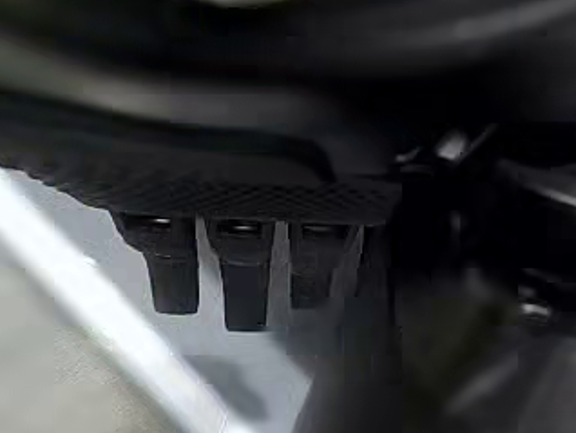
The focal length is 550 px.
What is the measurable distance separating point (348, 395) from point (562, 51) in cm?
4.1

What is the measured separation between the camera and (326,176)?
0.217 ft

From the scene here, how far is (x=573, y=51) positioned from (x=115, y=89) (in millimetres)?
41

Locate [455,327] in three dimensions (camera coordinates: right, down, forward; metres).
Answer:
(0.017, 0.011, 0.054)

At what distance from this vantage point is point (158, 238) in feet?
0.387

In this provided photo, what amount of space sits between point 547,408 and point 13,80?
5.9 cm

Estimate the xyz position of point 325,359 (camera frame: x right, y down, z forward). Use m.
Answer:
(0.005, 0.019, 0.072)

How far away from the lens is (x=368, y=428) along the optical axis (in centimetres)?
6.0

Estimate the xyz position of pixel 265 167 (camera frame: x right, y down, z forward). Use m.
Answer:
(-0.002, -0.005, 0.064)

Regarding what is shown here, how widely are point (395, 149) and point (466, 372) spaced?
0.98 inches

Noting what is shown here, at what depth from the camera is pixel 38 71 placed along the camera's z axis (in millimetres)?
53

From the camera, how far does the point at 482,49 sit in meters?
0.050

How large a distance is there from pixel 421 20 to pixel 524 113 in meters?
0.015

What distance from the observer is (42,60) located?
0.052m

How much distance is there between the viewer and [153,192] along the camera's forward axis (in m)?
0.076

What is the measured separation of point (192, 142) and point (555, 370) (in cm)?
4.3

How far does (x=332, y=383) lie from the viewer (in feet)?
0.223

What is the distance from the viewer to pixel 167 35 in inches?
1.99
